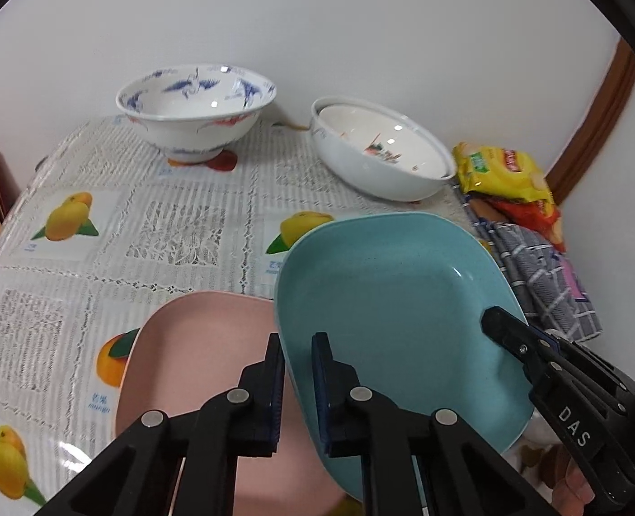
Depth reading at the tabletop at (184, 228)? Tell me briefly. Around 226 mm.
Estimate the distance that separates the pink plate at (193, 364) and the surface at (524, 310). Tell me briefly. 362 mm
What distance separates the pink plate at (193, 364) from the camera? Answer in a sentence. That's 160 mm.
